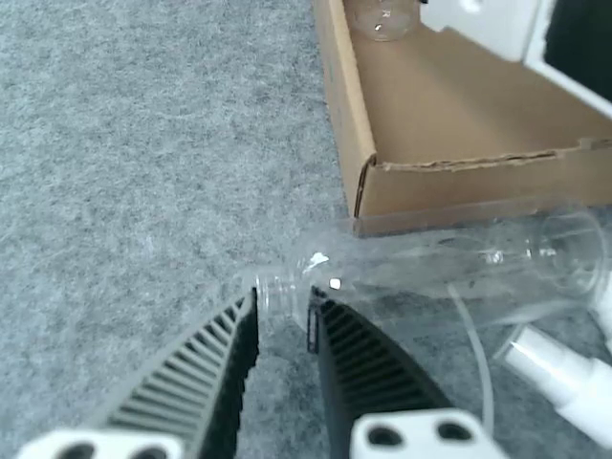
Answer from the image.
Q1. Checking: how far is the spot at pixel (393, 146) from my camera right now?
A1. 20.3 centimetres

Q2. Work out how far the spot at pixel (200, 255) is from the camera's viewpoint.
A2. 18.7 centimetres

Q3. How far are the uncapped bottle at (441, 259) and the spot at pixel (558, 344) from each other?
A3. 4.6 centimetres

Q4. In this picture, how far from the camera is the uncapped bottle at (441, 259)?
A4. 15.6 centimetres

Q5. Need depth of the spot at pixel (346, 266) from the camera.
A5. 15.6 centimetres

